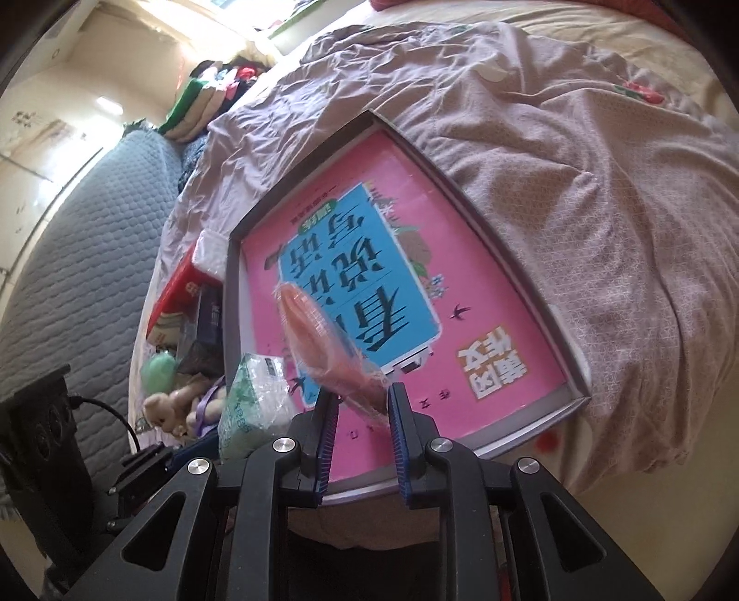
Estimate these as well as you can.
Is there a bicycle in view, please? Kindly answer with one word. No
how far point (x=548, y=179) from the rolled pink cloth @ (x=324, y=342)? 17.0 centimetres
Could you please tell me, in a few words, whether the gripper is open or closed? Partly closed, around an item
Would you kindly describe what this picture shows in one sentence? A black two-fingered gripper holds a pink, plastic-looking item above a grey-rimmed tray with a pink and blue cover bearing Chinese characters, resting on rumpled mauve bedding with assorted small items beside it.
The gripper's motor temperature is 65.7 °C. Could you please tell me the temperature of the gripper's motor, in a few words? 65.7 °C
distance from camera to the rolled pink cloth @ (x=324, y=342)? 9.3 centimetres
